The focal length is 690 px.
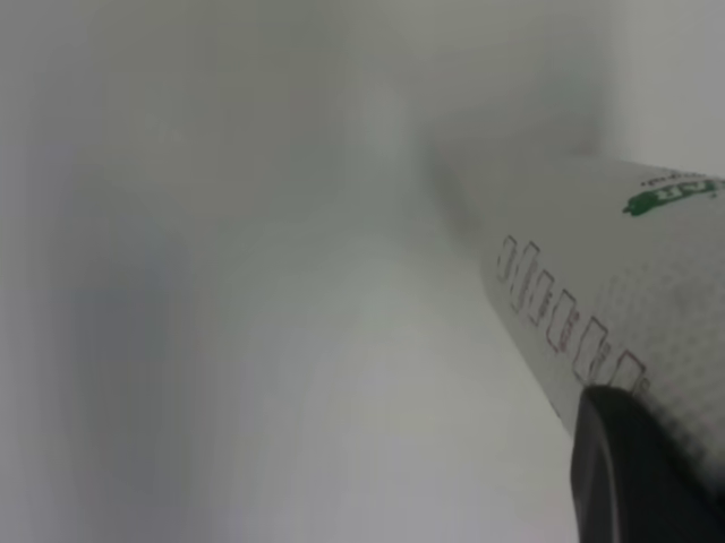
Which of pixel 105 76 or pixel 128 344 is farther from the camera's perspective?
pixel 128 344

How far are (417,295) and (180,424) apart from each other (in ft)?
0.345

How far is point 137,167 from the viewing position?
0.247 m

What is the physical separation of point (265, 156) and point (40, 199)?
0.261 feet

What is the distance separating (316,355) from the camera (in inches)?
10.73

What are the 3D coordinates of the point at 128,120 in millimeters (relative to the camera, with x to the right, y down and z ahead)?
(-84, -56, 243)

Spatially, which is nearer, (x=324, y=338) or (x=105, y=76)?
(x=105, y=76)

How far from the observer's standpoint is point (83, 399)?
26.4 cm

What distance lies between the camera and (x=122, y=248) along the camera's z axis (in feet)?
0.829

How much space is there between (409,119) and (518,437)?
0.140 meters

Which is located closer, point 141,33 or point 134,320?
point 141,33

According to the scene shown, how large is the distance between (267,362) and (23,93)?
0.127 meters

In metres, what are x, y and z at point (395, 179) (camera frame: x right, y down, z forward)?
(0.010, -0.038, 0.260)

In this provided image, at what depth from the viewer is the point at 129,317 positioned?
0.259 meters

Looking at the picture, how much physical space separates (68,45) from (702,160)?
0.237 m

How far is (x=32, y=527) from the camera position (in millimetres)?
272

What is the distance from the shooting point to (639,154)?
270 mm

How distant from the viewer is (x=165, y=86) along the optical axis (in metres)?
0.242

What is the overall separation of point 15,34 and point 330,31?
105 mm

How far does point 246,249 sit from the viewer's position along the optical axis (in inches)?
10.19

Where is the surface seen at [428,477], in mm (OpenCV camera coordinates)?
(25, 83, 292)
